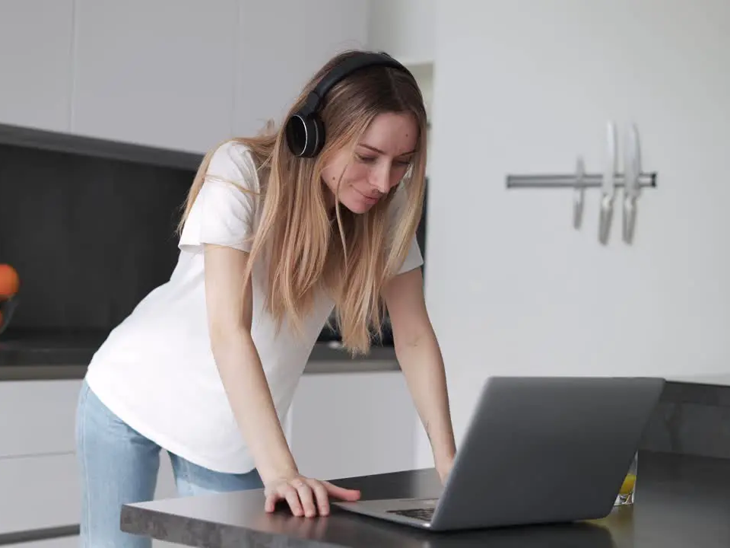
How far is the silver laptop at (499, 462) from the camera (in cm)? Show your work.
Endpoints: (336, 504), (622, 483)
Actual size ≈ 28.2 cm
Size in the image = √((622 - 336)² + (504 - 483)²) = 287 px
Focal length ≈ 1200 px
Distance from the camera = focal length · actual size / size in the image = 1200 · 28.2 / 287 = 117.9 cm
